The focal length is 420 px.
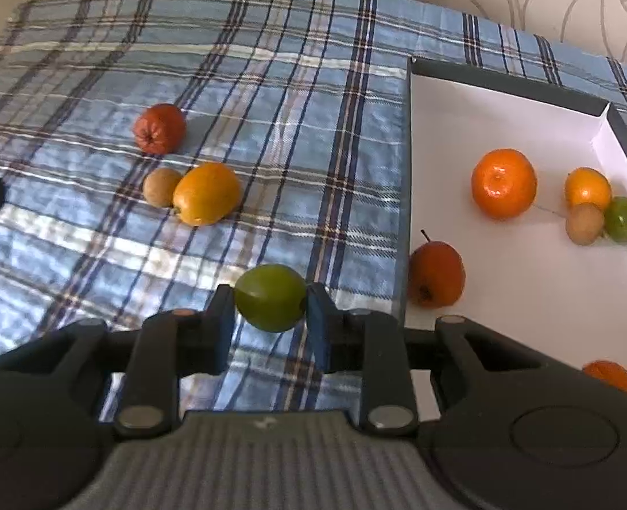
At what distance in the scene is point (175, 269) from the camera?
21.6cm

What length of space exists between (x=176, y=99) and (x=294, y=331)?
20.9 centimetres

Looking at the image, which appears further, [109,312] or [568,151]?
[568,151]

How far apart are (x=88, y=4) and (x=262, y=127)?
0.305m

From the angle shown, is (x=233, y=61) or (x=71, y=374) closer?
(x=71, y=374)

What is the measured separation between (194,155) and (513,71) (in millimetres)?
300

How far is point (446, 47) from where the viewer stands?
354 millimetres

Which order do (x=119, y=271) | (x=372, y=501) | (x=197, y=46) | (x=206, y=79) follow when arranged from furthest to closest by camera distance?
(x=197, y=46) → (x=206, y=79) → (x=119, y=271) → (x=372, y=501)

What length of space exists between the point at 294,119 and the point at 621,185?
0.245 meters

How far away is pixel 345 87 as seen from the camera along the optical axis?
31.4 cm

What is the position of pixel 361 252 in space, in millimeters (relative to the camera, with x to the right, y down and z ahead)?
(25, -1, 225)

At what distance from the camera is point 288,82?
12.47 inches

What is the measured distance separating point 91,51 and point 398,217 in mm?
344

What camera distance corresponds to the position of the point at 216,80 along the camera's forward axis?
0.315m

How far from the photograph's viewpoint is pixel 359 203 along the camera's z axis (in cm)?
24.5

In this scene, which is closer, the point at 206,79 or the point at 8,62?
the point at 206,79

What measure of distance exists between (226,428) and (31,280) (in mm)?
206

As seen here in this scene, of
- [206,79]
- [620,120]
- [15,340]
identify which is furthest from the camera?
[206,79]

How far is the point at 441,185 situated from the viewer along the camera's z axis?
0.801ft

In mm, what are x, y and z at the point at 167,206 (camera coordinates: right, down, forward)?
(-82, -27, 232)

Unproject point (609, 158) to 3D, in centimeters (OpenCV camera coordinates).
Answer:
(22.5, -6.1, 25.8)

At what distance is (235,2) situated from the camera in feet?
1.192

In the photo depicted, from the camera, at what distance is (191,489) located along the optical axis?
0.045m
